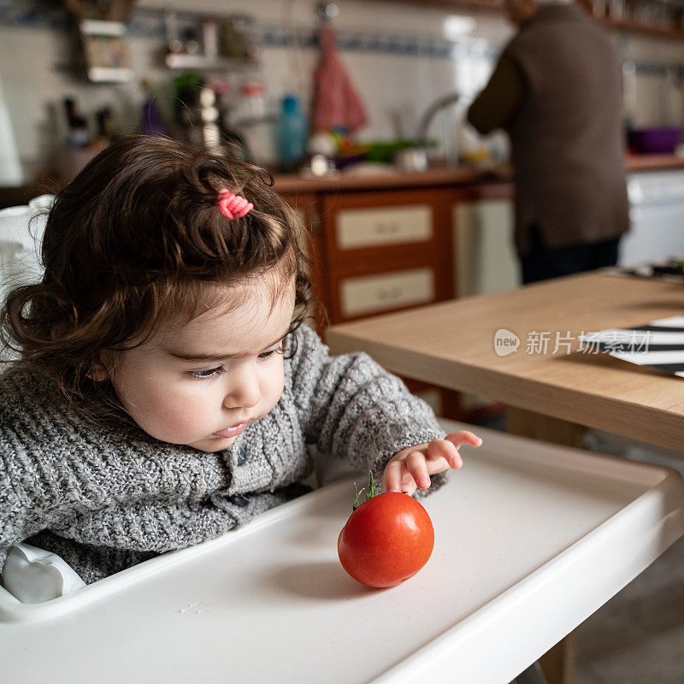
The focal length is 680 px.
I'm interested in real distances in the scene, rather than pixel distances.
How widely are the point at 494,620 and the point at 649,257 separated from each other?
113 inches

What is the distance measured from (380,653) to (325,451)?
0.35 meters

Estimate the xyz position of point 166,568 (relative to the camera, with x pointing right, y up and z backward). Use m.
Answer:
(-0.15, -0.19, -0.58)

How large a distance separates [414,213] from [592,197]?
0.60 metres

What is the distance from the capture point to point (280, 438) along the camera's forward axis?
0.73 meters

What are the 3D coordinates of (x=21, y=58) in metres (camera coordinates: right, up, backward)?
(-1.07, 0.95, -2.27)

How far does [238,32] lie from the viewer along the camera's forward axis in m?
2.62

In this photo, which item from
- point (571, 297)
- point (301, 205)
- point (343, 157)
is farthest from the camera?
point (343, 157)

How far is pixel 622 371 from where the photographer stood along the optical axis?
2.25 ft

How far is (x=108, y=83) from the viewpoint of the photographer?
2416 millimetres

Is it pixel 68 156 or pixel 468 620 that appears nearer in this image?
pixel 468 620

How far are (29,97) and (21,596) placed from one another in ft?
7.09

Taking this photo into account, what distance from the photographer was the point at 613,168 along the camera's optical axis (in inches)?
91.4

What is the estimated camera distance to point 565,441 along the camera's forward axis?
2.75ft

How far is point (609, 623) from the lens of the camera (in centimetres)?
136

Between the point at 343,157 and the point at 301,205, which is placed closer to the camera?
the point at 301,205

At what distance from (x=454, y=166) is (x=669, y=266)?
82.2 inches

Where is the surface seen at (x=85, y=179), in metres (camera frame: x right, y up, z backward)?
(-0.23, 0.14, -0.60)

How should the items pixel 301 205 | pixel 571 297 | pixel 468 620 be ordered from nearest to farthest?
1. pixel 468 620
2. pixel 571 297
3. pixel 301 205

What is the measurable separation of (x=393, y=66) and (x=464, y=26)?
500 mm

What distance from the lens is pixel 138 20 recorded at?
2.46m

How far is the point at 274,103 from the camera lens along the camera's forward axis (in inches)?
112

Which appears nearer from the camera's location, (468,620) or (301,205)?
(468,620)
